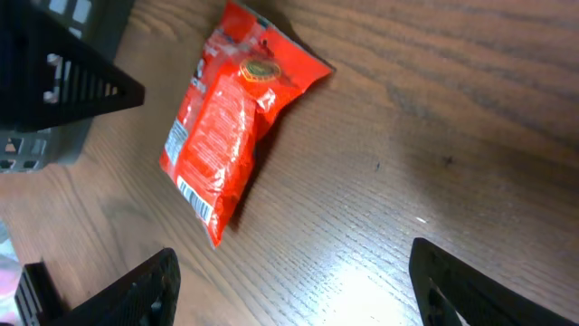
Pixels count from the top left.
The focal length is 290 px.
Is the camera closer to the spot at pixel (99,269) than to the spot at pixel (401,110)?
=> nope
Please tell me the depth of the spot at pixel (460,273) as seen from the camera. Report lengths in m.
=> 0.070 meters
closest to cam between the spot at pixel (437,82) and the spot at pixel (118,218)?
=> the spot at pixel (437,82)
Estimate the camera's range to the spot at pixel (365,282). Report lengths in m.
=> 0.172 meters
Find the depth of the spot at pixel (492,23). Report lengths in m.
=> 0.151 meters
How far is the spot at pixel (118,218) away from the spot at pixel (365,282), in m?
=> 0.293 meters
